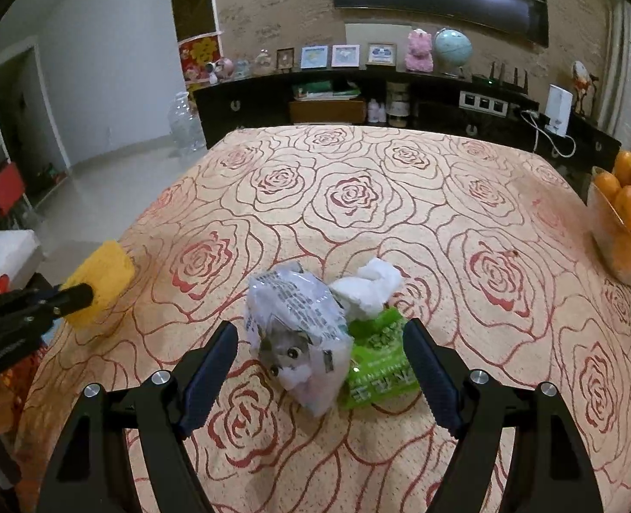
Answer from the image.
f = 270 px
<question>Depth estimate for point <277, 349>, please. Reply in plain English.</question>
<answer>Roughly 13 centimeters.</answer>
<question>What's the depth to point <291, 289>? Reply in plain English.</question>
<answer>Depth: 14 centimeters.</answer>
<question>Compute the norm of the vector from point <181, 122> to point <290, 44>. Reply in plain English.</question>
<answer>87 centimeters</answer>
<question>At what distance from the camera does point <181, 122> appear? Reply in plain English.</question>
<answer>Looks like 146 centimeters.</answer>
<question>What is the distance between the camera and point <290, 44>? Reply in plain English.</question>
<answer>Estimated at 121 centimeters.</answer>
